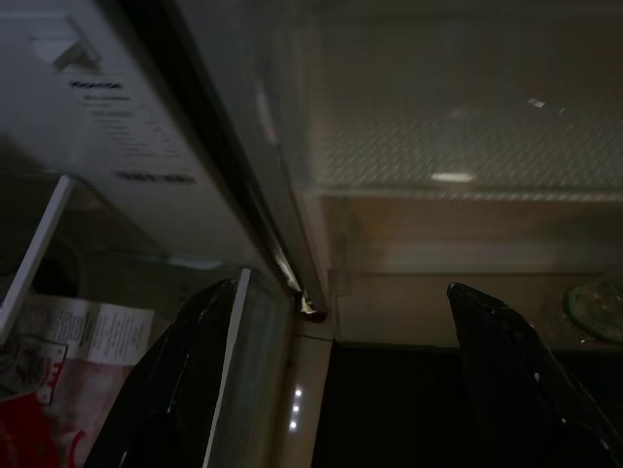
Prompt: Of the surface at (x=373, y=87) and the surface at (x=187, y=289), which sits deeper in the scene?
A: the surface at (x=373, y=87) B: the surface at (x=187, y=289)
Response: B: the surface at (x=187, y=289)

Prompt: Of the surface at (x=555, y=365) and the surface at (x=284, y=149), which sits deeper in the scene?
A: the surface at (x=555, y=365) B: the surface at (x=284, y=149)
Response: B: the surface at (x=284, y=149)

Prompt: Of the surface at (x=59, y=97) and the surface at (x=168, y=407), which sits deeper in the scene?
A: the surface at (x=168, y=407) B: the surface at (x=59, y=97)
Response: B: the surface at (x=59, y=97)

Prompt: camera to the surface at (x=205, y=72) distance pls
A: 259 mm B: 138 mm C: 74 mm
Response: A: 259 mm

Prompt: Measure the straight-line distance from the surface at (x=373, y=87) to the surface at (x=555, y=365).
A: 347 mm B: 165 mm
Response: A: 347 mm

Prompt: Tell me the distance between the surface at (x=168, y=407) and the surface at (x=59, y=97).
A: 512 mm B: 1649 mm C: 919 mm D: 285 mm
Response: D: 285 mm

